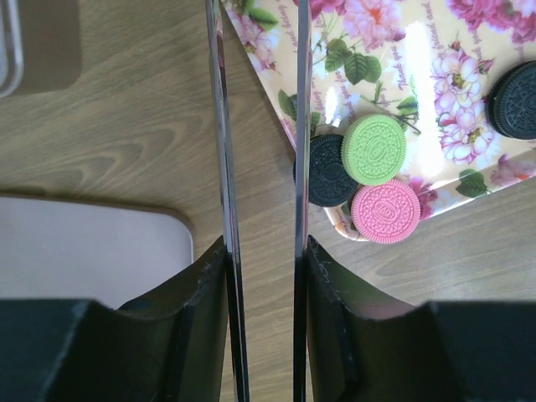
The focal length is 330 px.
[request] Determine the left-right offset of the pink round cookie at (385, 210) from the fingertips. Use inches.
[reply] 3.1 right
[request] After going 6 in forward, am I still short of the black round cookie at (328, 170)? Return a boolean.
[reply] False
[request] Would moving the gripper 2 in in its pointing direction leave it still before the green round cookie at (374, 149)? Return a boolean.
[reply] True
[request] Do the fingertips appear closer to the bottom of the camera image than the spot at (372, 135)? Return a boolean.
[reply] True
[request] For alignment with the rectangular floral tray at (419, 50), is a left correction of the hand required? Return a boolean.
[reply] False
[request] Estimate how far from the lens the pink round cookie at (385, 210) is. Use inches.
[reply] 8.6
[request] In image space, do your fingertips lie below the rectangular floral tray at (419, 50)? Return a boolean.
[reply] True
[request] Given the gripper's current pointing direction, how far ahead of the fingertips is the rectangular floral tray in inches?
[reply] 4.4
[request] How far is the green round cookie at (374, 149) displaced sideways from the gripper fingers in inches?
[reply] 2.6 right
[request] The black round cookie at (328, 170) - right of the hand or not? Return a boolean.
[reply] True
